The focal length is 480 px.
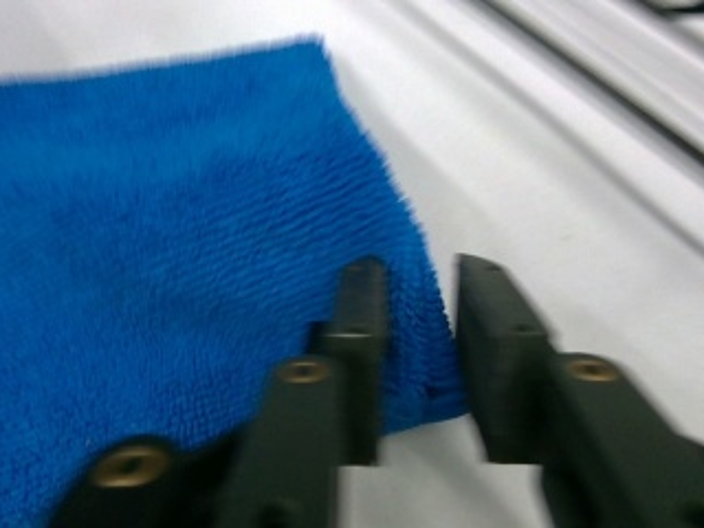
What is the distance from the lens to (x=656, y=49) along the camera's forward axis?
0.18 metres

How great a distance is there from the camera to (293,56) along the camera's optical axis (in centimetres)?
17.5

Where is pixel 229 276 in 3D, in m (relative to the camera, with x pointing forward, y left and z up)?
(0.131, 0.033, -0.003)

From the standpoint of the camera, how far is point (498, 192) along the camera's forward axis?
0.505 feet

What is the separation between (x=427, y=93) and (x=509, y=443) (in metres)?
0.14

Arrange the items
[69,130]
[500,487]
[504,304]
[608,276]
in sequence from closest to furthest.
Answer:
[504,304], [500,487], [608,276], [69,130]

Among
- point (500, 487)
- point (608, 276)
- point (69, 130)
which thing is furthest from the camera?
point (69, 130)

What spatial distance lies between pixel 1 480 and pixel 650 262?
0.17m

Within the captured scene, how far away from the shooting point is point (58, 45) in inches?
7.97

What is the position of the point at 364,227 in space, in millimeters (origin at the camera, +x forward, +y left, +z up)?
(127, -3, 10)

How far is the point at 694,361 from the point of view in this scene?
125 millimetres

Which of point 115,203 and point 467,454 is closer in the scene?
point 467,454

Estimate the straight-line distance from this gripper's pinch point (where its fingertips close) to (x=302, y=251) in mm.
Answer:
36

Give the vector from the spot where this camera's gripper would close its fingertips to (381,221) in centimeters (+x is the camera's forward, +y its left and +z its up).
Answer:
(1.4, 0.6, 1.8)

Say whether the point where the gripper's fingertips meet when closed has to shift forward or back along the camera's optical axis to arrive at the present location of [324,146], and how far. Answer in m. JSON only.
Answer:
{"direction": "forward", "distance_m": 0.037}

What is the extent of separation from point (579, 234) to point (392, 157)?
2.58 inches

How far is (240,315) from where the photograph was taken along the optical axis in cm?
12.5

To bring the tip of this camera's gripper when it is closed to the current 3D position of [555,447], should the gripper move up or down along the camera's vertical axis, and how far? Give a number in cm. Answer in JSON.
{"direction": "down", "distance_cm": 1.9}

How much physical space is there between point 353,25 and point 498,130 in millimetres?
78

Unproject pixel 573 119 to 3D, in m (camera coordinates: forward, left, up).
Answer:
(0.165, -0.078, 0.051)

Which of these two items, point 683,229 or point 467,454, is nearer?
point 467,454

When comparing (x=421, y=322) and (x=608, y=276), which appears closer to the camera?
(x=421, y=322)

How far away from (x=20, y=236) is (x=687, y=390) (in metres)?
0.19

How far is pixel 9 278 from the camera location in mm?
133

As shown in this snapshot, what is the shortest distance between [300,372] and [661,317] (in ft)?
0.37

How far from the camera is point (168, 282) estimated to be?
0.13 m

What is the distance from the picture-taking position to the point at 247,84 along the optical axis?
0.17 meters
